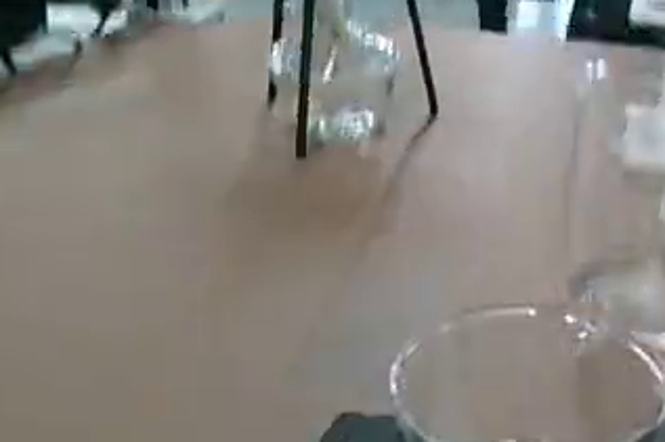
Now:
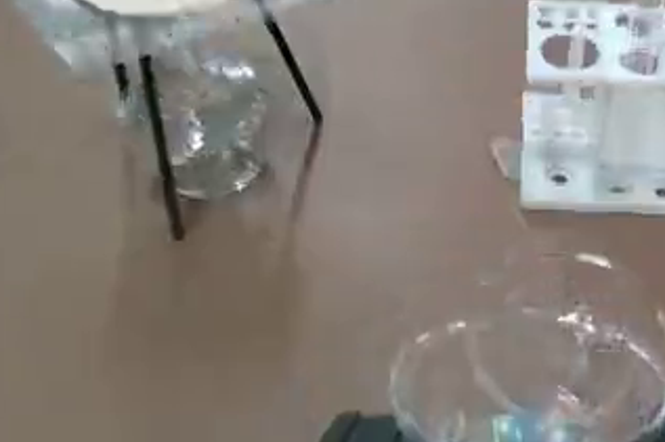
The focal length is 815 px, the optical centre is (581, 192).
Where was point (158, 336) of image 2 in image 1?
[269, 206]
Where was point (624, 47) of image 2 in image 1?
out of view
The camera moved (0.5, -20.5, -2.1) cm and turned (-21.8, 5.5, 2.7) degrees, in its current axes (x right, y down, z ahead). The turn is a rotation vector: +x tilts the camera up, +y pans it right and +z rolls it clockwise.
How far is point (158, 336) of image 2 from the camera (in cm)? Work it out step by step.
In image 1: (269, 206)
Lens distortion: small
With the camera's turn undone = (269, 206) rotated by (21.8, -5.5, -2.7) degrees = (143, -106)
Disparity in y = -106 - 336 = -442 px
Pixels from centre = -106 - 192 = -298 px
Depth = (focal length * move down - pixels from centre * move ahead) / disparity = (815 * (-20.5) - (-298) * (-2.1)) / (-442) = (-16707.5 - 625.8) / (-442) = -17333.3 / (-442) = 39.2 cm
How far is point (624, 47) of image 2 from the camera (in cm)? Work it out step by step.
In image 1: out of view, so can't triangulate
Depth by eye ≈ 42.6 cm
